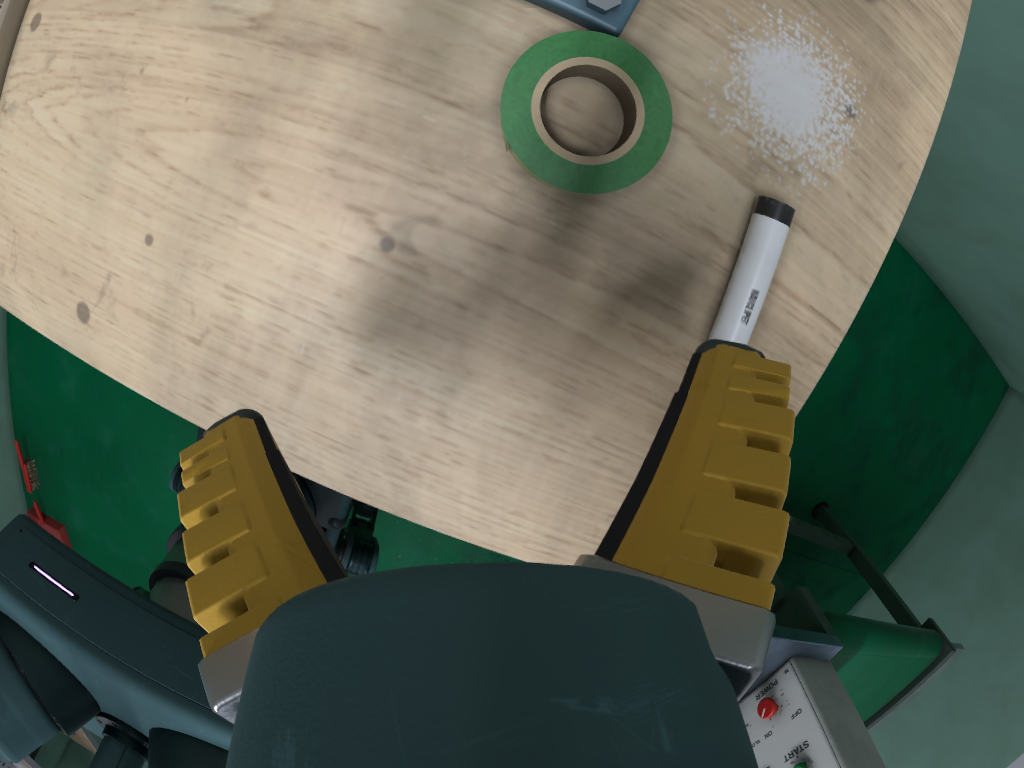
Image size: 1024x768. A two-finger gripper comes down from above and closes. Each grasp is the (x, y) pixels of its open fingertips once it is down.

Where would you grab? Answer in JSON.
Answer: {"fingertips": [[503, 42], [656, 195]]}

